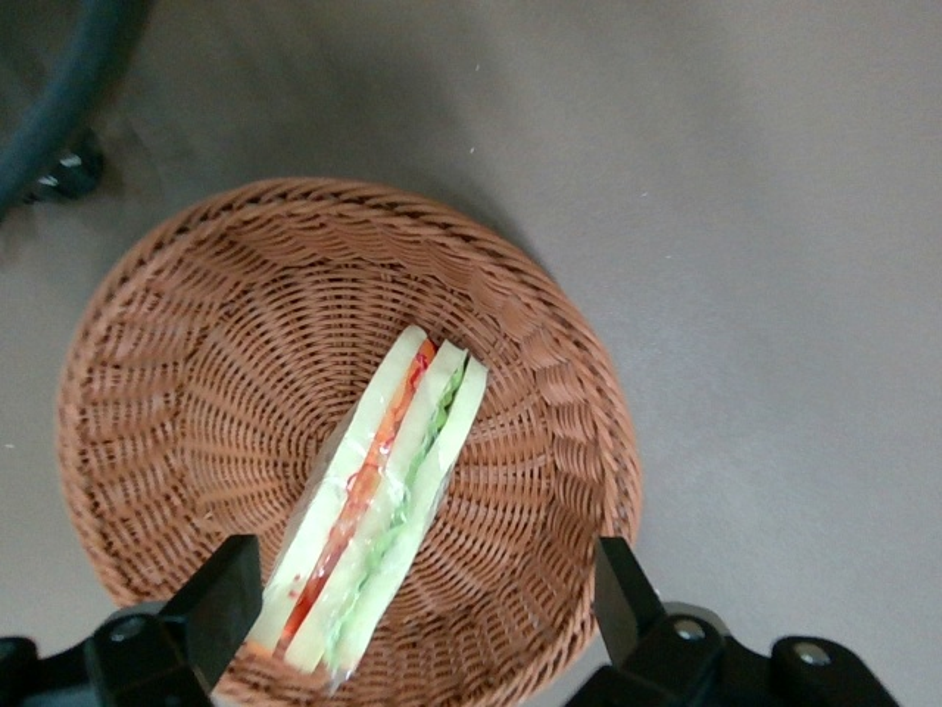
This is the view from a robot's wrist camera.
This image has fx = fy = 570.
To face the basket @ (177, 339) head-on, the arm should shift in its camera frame up.
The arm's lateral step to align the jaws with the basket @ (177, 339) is 0.15 meters left.
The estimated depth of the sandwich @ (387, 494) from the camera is 0.24 meters.
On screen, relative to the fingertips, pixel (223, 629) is lower.
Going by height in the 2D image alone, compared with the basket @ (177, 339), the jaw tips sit lower.
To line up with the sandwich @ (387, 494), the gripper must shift left.
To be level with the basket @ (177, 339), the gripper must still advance 0.15 meters.
